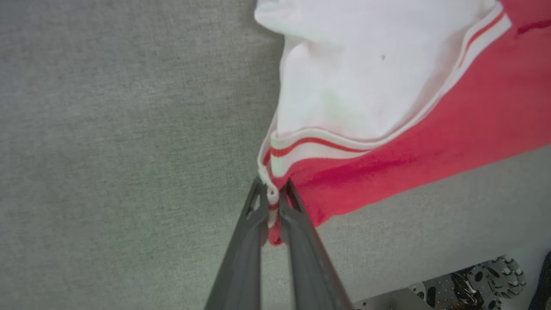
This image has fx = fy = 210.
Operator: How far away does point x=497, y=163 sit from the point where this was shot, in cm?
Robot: 17.3
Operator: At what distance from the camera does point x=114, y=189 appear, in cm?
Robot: 13.3
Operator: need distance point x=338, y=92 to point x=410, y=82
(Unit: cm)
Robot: 5.4
